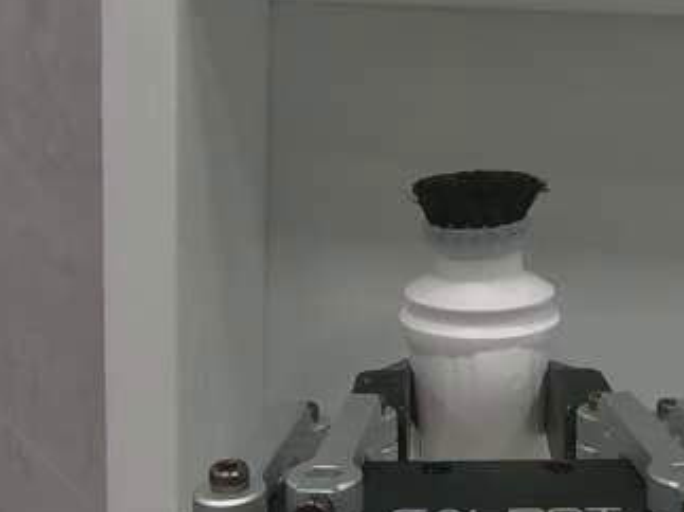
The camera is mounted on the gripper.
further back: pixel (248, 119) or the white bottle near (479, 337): Pixel (248, 119)
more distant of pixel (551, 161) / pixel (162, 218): Pixel (551, 161)
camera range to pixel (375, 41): 27.3 cm
